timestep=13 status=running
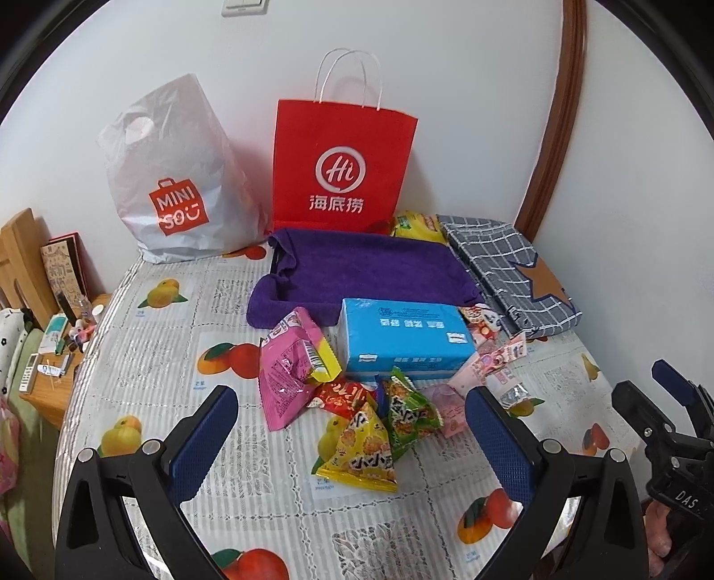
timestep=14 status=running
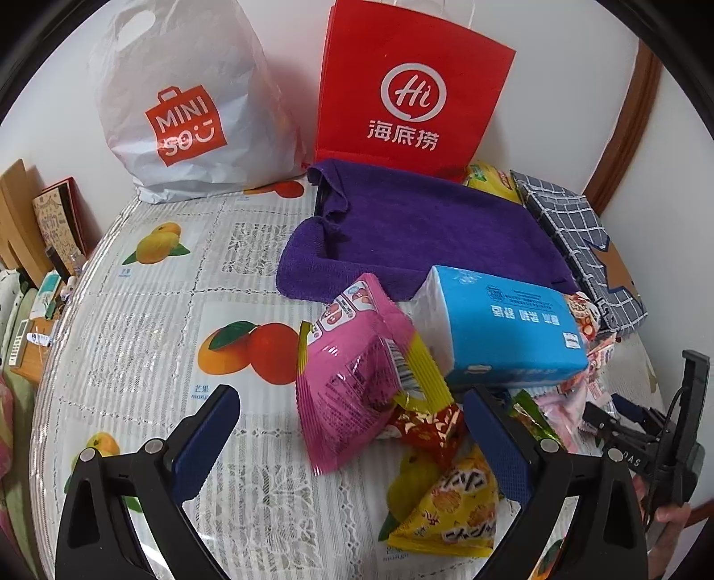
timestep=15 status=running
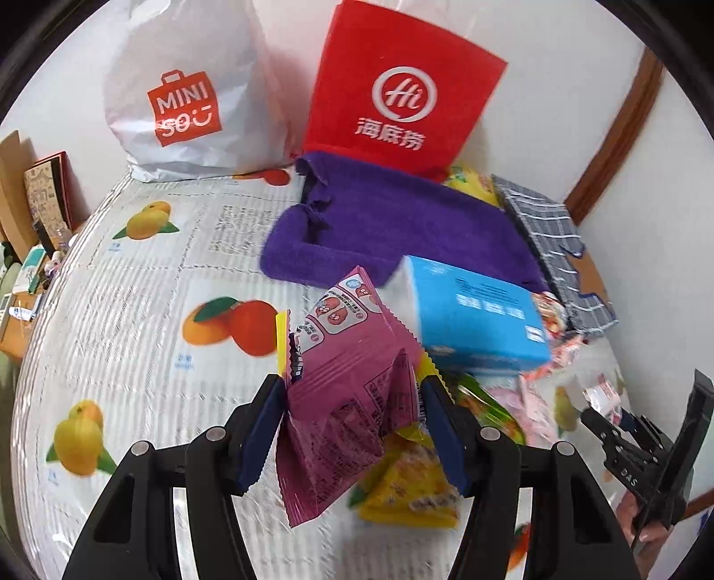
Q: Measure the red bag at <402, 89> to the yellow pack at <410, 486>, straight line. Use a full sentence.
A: The distance separating the red bag at <402, 89> and the yellow pack at <410, 486> is roughly 16.3 in.
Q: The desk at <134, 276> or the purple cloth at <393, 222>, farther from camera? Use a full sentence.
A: Of the desk at <134, 276> and the purple cloth at <393, 222>, the camera is farther from the purple cloth.
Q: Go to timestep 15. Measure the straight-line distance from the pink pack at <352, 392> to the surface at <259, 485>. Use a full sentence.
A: Between the pink pack at <352, 392> and the surface at <259, 485>, the distance is 4.5 in.
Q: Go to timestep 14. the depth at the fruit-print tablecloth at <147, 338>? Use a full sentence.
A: The image puts the fruit-print tablecloth at <147, 338> at a depth of 7.2 in.
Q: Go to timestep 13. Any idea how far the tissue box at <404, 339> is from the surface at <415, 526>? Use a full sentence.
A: The distance separating the tissue box at <404, 339> and the surface at <415, 526> is roughly 7.8 in.
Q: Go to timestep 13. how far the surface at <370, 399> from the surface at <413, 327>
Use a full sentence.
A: The vector from the surface at <370, 399> to the surface at <413, 327> has a length of 4.2 in.
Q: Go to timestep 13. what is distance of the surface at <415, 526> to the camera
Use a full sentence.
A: The camera is separated from the surface at <415, 526> by 7.6 in.
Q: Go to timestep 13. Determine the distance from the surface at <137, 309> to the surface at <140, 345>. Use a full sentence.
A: The distance from the surface at <137, 309> to the surface at <140, 345> is 3.0 in.
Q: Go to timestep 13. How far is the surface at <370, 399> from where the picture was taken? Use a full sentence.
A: The camera is separated from the surface at <370, 399> by 9.1 in.
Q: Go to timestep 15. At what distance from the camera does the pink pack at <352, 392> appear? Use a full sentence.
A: As far as I can tell, the pink pack at <352, 392> is 3.9 in from the camera.
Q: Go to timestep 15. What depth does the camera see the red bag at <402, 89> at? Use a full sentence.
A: In camera coordinates, the red bag at <402, 89> has a depth of 10.4 in.
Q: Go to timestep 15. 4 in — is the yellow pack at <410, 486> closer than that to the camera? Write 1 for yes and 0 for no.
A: 0
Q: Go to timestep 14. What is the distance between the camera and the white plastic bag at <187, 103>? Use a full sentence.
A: The distance from the camera to the white plastic bag at <187, 103> is 7.5 in.
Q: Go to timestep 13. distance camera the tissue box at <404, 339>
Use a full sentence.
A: From the lens, the tissue box at <404, 339> is about 11.5 in away.
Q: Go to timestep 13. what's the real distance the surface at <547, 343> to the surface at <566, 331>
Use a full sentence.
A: The surface at <566, 331> lies at a distance from the surface at <547, 343> of about 4.3 in.
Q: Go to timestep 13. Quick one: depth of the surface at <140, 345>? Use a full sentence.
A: The camera sees the surface at <140, 345> at a depth of 11.2 in.
